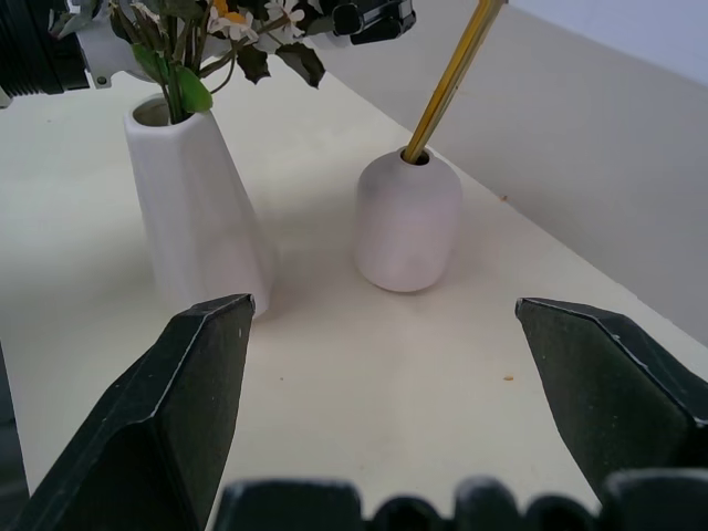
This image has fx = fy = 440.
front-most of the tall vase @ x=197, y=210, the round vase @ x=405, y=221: tall vase
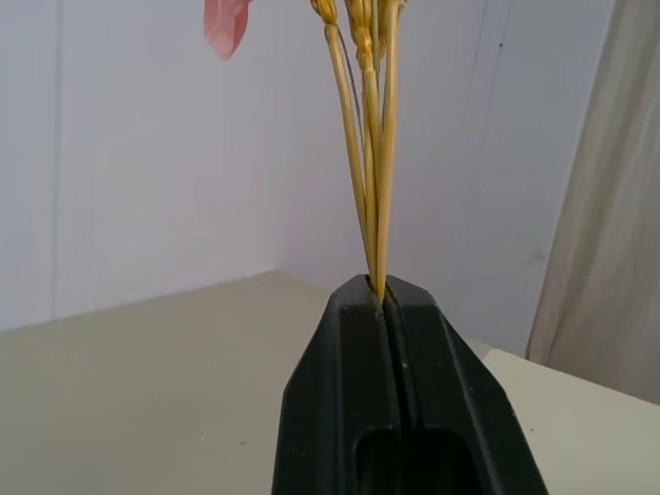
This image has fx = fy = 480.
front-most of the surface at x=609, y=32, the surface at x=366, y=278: surface at x=366, y=278
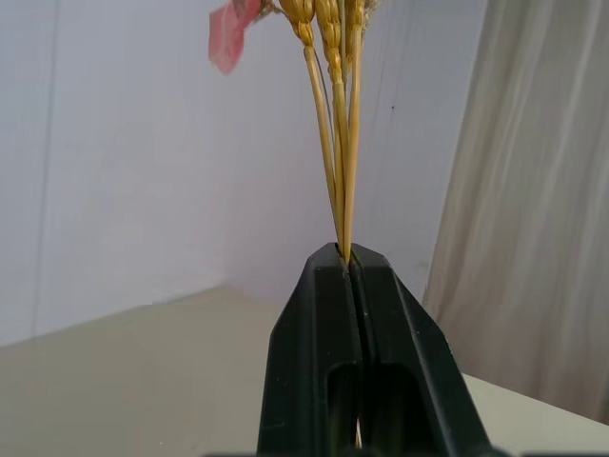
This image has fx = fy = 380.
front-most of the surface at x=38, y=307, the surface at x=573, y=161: surface at x=38, y=307
